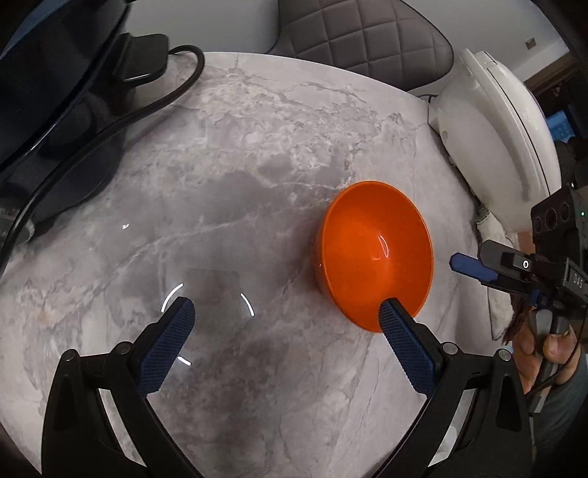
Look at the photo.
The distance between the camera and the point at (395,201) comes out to 170 mm.
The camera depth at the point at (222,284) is 159 mm.
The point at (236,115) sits 192 mm from the camera.
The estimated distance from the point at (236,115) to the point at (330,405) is 283 mm.
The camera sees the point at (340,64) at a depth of 452 mm.
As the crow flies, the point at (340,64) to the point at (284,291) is 578 mm.
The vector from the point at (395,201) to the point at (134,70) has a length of 227 mm.
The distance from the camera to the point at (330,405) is 162 mm.
